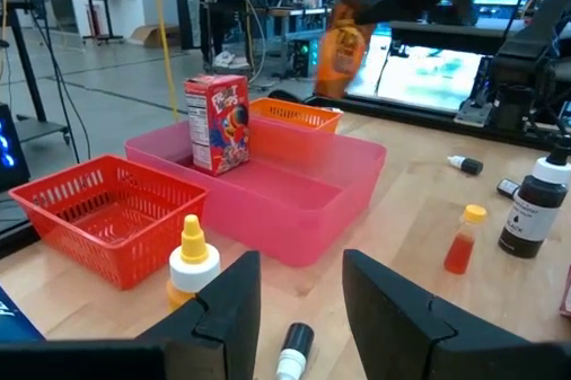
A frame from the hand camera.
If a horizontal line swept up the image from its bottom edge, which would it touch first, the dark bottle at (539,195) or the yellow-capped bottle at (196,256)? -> The yellow-capped bottle.
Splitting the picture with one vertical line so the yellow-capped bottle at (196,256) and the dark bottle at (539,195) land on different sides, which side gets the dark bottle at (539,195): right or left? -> Right.
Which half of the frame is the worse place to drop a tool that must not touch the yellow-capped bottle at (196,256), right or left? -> Left.
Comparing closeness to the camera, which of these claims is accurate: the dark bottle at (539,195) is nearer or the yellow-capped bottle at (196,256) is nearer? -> The yellow-capped bottle is nearer.
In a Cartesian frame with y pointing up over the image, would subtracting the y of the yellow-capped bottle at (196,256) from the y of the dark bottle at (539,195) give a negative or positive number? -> Positive.
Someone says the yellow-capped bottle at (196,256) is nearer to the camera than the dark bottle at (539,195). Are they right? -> Yes.
